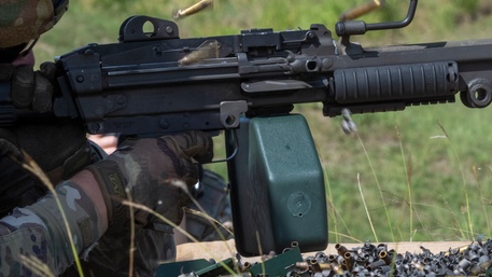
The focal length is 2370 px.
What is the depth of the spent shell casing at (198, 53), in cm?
859.4
